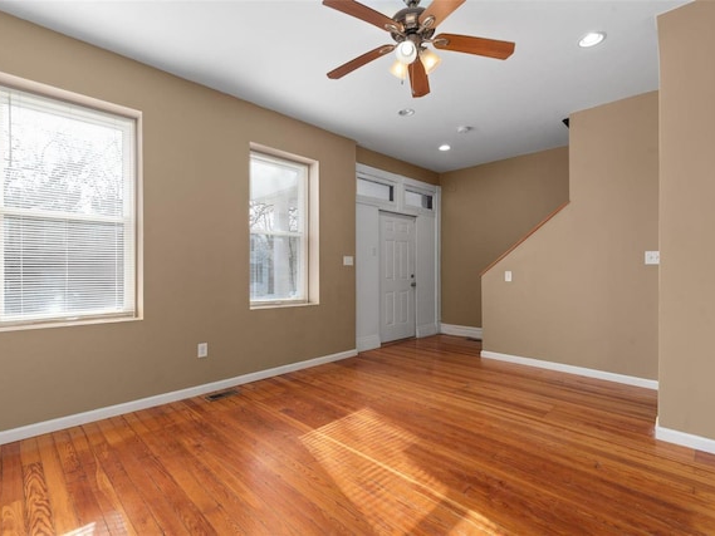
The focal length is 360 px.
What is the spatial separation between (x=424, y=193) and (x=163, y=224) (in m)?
4.24

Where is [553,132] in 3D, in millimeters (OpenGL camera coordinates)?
(2451, 1693, -4425)

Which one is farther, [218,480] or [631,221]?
[631,221]

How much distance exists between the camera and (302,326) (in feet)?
13.7

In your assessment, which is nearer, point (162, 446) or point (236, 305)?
point (162, 446)

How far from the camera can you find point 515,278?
438cm

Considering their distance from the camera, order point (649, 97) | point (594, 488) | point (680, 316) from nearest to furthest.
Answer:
point (594, 488) → point (680, 316) → point (649, 97)

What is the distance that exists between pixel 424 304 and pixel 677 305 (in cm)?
399

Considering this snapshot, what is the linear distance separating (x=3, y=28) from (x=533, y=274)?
5.08 metres

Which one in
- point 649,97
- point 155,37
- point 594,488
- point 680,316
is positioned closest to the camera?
point 594,488

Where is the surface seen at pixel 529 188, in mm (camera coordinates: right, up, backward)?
(2553, 1170, -5254)

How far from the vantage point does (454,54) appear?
2.82 m

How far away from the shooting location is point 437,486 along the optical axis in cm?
190

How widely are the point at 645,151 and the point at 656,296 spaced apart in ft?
4.71

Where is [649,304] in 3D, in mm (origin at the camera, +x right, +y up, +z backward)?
(2873, -361, -3466)

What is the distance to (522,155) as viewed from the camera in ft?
17.5

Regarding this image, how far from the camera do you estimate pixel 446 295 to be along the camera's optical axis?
20.6 feet

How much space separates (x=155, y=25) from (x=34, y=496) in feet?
9.73

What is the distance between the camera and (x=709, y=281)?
2.18 meters

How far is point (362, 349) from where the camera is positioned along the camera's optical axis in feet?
16.5

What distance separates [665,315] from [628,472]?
104 cm

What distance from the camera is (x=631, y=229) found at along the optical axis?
3557mm

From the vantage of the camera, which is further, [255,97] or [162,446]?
[255,97]
